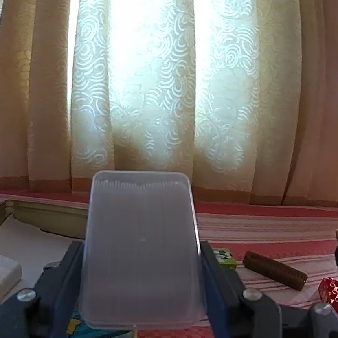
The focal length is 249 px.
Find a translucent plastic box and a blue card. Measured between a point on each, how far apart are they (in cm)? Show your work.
Translucent plastic box: pixel (142, 247), depth ≈ 10.6 cm
Blue card: pixel (81, 332), depth ≈ 14.7 cm
Offset in the image plane ≈ 8.7 cm
Depth offset = 14.7 - 10.6 = 4.1 cm
Distance = sqrt(offset in the image plane^2 + depth offset^2) = sqrt(8.7^2 + 4.1^2) = 9.6 cm
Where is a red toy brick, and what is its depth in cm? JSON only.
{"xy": [335, 291], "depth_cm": 21.3}
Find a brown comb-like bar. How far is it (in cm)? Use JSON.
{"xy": [274, 269], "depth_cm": 27.8}
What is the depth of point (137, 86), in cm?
46.7
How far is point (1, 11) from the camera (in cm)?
34.8
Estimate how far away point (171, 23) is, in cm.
39.6
